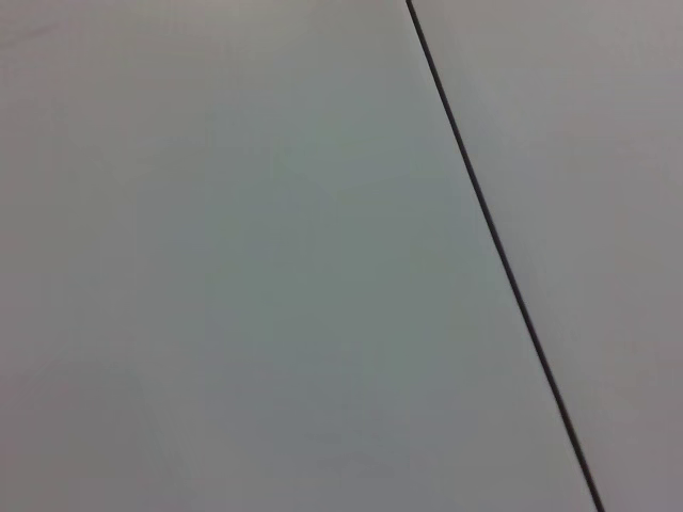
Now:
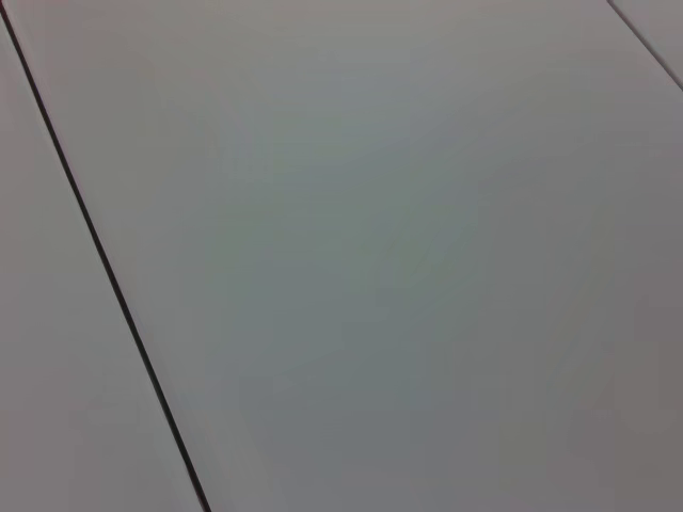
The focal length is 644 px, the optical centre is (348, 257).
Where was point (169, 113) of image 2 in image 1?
[547, 28]
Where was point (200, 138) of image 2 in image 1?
[581, 54]
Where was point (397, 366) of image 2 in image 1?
out of view
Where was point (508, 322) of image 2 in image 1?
out of view
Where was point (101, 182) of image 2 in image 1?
[474, 105]
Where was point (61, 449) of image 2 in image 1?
[436, 368]
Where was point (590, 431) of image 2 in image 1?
out of view
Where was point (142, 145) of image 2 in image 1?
[517, 64]
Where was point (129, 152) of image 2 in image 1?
[503, 72]
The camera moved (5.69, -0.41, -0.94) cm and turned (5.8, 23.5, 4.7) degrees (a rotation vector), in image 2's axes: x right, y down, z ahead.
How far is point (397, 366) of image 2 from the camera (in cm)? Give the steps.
Match in image 1: out of view, so can't triangulate
Estimated depth ≈ 34.6 cm
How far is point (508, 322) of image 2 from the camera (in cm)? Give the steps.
Match in image 1: out of view, so can't triangulate
Estimated depth ≈ 35.9 cm
